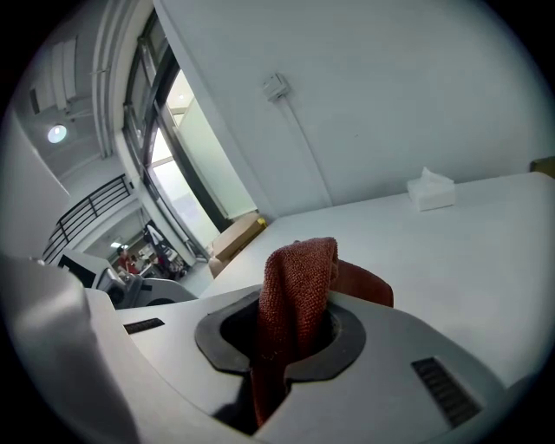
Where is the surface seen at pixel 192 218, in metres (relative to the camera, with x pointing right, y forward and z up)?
(-1.970, 2.549, 0.039)

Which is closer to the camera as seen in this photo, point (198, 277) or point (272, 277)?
point (272, 277)

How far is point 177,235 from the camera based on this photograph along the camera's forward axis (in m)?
2.923

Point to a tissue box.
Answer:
[432, 189]

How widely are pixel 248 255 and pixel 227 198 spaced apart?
1.008 meters

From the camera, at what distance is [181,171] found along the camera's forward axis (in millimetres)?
1265

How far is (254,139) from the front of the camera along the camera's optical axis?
0.508m

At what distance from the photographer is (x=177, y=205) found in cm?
237.2

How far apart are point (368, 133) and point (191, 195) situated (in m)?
3.234

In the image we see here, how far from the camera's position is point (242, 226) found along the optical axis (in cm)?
63.6

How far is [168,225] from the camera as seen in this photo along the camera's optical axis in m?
2.812

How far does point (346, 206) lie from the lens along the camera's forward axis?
42.9 cm

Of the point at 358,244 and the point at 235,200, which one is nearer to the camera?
the point at 358,244

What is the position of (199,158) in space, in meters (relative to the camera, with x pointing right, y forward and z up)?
(-0.873, 1.185, 0.665)

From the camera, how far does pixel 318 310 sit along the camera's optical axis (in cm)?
6.1

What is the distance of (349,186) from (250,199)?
89.1 cm

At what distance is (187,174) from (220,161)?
0.524m

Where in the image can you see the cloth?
(295, 282)

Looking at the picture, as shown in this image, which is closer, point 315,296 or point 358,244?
point 315,296
